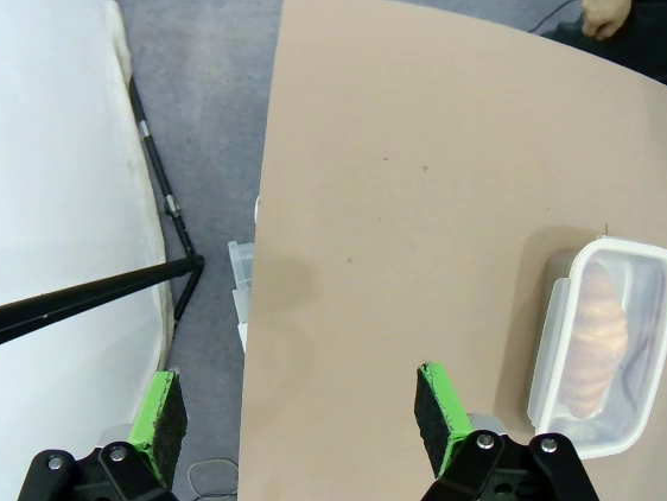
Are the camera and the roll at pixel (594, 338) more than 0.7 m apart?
no
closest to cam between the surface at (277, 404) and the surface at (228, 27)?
the surface at (277, 404)
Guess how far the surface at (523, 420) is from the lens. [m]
0.357 m
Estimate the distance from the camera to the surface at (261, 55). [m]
1.143 m
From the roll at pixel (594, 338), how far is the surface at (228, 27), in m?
1.215 m
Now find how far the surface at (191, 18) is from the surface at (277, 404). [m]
1.201 m
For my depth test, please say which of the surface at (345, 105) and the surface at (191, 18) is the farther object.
the surface at (191, 18)
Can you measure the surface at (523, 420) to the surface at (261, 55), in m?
1.134 m
